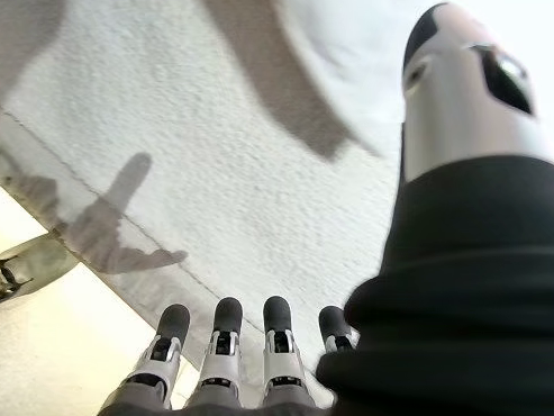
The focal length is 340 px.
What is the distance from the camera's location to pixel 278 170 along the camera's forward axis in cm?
29.2

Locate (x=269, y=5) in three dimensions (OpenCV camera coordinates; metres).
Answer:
(-0.007, -0.152, 0.269)

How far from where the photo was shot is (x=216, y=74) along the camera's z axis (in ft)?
0.897

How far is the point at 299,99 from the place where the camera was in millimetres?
283

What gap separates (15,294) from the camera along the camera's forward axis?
0.415 meters

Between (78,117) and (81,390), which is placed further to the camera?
(81,390)

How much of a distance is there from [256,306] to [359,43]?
0.238m

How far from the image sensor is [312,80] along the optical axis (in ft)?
0.926

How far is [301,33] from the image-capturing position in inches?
10.83

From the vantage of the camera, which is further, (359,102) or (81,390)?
(81,390)

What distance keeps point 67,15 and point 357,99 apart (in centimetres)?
23.3

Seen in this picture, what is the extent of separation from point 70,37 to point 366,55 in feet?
0.755

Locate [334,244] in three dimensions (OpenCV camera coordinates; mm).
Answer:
(49, 33, 309)

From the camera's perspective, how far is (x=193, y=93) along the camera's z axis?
27.4 cm

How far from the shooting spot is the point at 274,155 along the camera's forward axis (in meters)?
0.289

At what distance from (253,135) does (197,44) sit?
0.081 metres

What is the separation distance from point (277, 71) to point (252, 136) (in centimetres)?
5.3

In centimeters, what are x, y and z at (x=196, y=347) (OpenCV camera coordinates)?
(-8.7, 14.9, 35.3)

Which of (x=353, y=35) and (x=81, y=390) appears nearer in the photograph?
(x=353, y=35)

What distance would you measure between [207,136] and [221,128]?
14 mm

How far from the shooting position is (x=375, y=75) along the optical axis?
28.8cm
